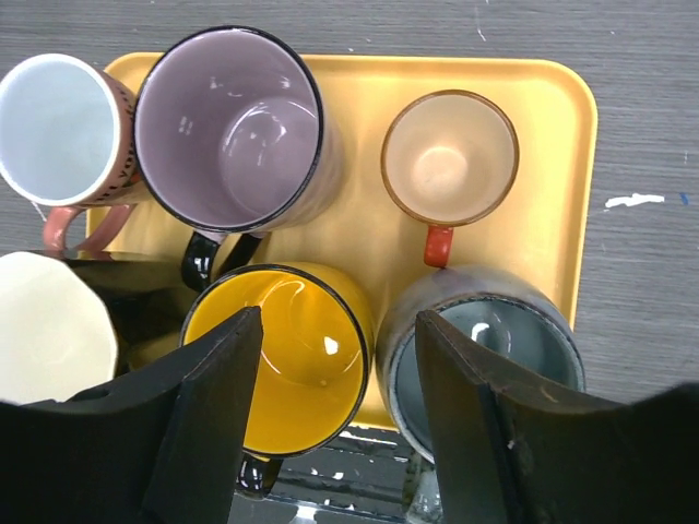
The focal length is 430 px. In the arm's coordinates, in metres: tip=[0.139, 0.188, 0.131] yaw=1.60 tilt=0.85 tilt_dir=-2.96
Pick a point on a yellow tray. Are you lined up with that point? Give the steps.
Yellow tray: pixel (557, 197)
Where the gripper would land if it went straight down: (354, 304)
Offset right in the image ≈ 0.108 m
Offset up in the image ≈ 0.055 m
Image right, in the arm's axes = (cos(yaw), sin(yaw)) = (cos(1.60), sin(1.60)) = (-0.029, 1.000)
Image up, in the arm's axes = (-sin(yaw), cos(yaw)) = (-1.000, -0.029)
Move = offset right × image right + offset up × image up = 0.108 × (-0.029, 1.000) + 0.055 × (-1.000, -0.029) = (-0.058, 0.106) m
Target = tip + move = (0.139, 0.188) + (-0.058, 0.106) = (0.081, 0.294) m
Distance to move = √((-0.058)² + 0.106²) = 0.121 m
Lined up (within 0.02 m)? 0.121 ≥ 0.02, so no
